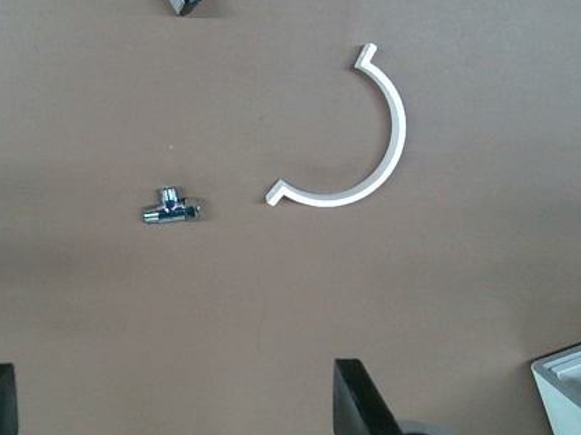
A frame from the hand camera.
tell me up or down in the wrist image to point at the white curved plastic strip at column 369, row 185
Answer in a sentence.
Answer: In the camera picture, the vertical way to aim at the white curved plastic strip at column 369, row 185 is up.
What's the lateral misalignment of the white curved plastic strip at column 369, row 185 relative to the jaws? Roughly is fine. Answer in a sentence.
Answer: The left-right offset of the white curved plastic strip at column 369, row 185 with respect to the end effector is 7 inches to the right.
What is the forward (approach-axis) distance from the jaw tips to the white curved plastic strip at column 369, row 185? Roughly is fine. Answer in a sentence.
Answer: In the gripper's forward direction, the gap from the tips to the white curved plastic strip at column 369, row 185 measures 16 inches.
